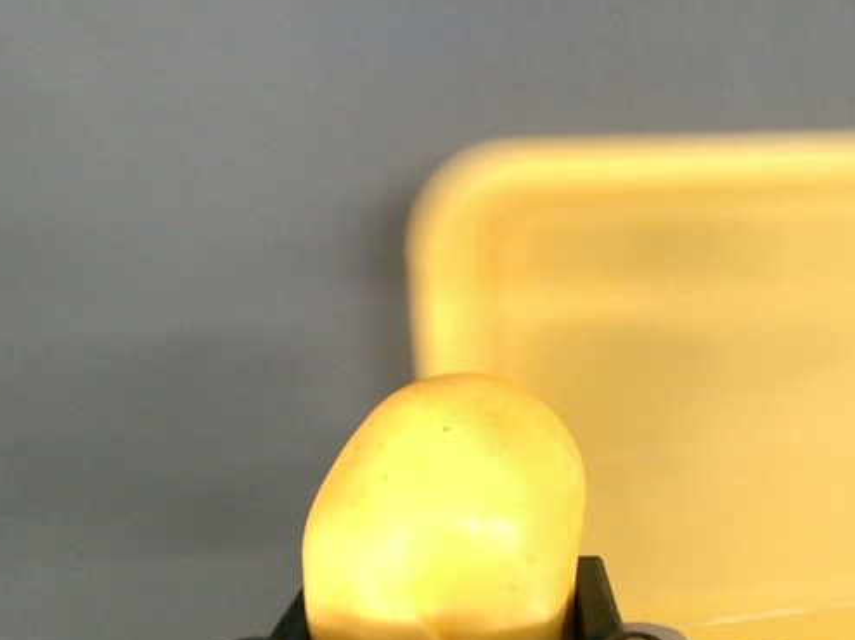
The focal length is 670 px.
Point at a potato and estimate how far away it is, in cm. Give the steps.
Location: (447, 519)
Edge pixels: (303, 574), (573, 574)
Size in pixels = 573 - 303 = 270 px
True size: about 5.2 cm
Distance from the camera = focal length * true size / size in pixels = 670 * 5.2 / 270 = 12.9 cm
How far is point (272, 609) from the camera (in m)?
0.308
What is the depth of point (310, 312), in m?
0.259
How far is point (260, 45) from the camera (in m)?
0.224
